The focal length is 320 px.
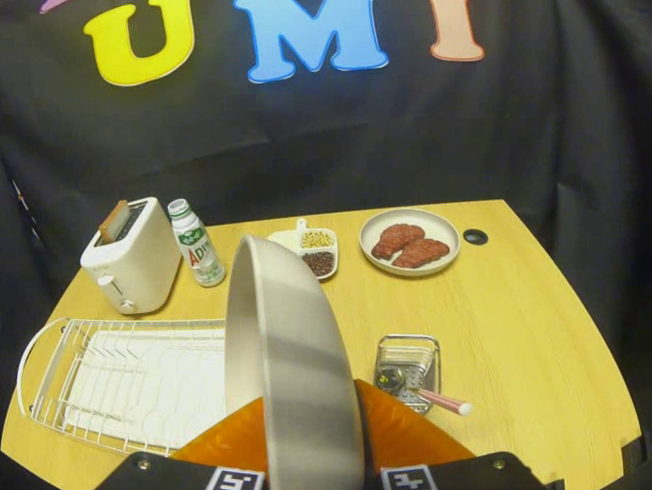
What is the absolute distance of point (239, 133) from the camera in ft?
2.356

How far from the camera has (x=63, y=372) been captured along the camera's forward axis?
0.420m

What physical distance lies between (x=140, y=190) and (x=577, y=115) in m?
1.225

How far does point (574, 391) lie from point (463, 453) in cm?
45.6

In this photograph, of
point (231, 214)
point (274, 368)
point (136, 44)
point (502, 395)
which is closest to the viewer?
point (274, 368)

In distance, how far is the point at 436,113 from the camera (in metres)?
0.749

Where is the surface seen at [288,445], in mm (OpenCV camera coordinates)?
(-10, 59, 68)

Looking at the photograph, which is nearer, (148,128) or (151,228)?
(151,228)

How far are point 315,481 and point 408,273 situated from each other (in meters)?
0.513

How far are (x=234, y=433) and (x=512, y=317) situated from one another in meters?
0.513

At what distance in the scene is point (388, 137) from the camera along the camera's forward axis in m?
0.783

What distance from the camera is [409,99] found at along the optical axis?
0.721 metres

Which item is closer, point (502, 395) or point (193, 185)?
point (502, 395)

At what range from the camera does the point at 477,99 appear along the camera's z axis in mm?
725

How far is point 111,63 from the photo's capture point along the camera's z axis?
1.685 feet

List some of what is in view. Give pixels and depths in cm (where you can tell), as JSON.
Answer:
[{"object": "wooden table", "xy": [528, 325], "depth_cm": 44.6}, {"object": "small metal basket", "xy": [407, 370], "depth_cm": 41.2}, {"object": "white toaster", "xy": [133, 257], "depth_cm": 47.5}, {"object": "plate", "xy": [295, 384], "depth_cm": 8.3}, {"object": "white wire dish rack", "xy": [121, 380]}, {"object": "bottle", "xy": [196, 243], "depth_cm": 52.9}]

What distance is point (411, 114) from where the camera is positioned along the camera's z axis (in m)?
0.747

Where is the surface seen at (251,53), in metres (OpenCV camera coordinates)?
(-0.165, -0.492, 0.591)
